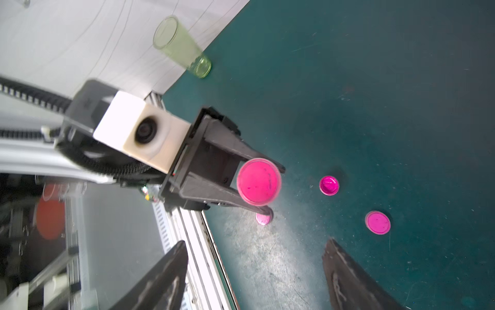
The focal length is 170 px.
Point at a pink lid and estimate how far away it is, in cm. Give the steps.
Position in the image: (258, 177)
Opposite edges: (248, 161), (269, 202)
Size in the image = √((269 − 248)² + (202 − 161)²) = 46 px
Real size ≈ 3.2 cm
Depth = focal length × real size ÷ size in the image = 170 × 3.2 ÷ 46 = 11.8 cm
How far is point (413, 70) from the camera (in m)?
0.320
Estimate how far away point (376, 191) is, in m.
0.303
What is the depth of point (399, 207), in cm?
28.6
